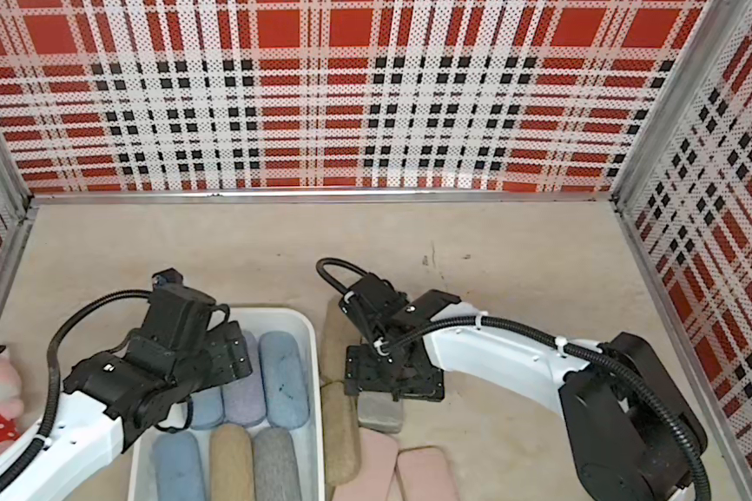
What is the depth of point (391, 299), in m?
0.768
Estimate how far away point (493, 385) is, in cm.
61.4
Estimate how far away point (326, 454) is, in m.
0.840
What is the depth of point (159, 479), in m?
0.866
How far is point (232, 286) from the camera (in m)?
1.101
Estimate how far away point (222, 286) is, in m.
1.099
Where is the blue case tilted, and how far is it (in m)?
(206, 408), 0.918 m
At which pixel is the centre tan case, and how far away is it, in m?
(232, 484), 0.844 m
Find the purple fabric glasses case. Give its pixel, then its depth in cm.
(244, 404), 92.2 cm
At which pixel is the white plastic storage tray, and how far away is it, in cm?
(308, 324), 96.6 cm
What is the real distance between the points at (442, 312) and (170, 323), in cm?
28.4
